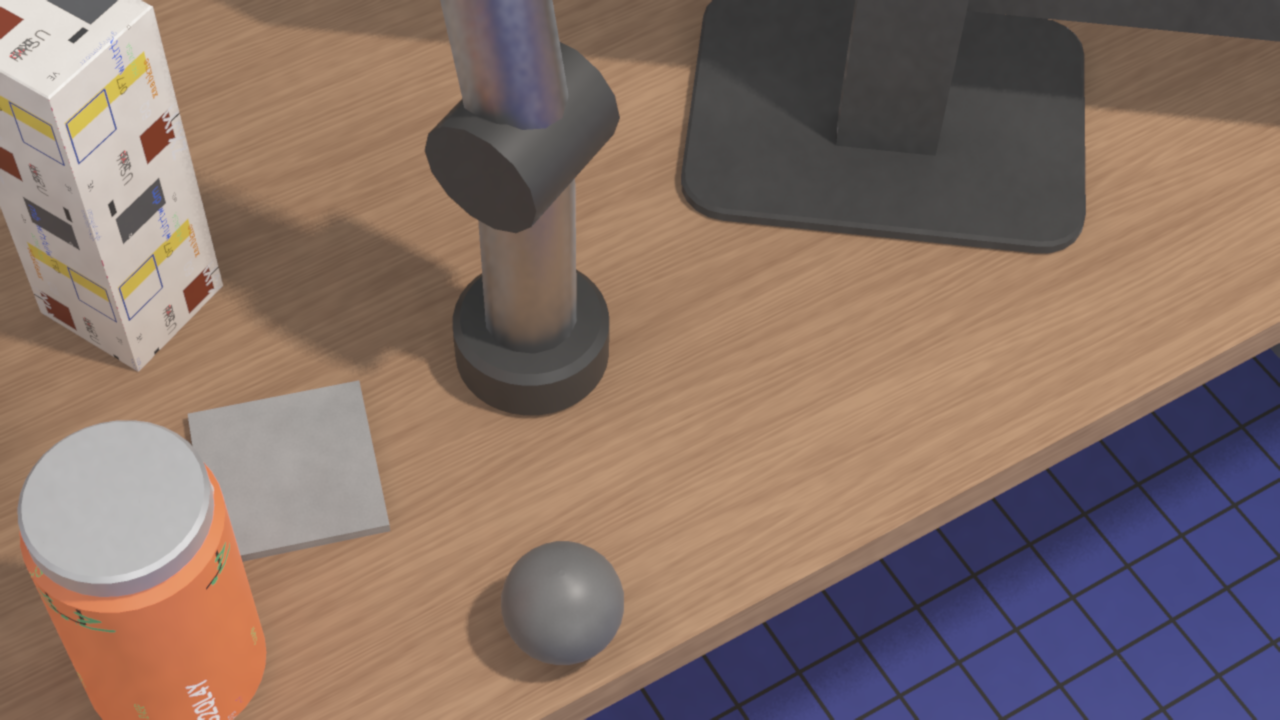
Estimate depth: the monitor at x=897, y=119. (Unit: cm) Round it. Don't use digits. one hundred nine centimetres
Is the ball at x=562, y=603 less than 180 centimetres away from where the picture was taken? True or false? true
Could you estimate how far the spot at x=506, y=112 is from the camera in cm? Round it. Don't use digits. eighty-six centimetres
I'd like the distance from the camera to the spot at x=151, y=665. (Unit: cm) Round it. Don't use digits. eighty-four centimetres
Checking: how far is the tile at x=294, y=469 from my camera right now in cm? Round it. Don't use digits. ninety-nine centimetres
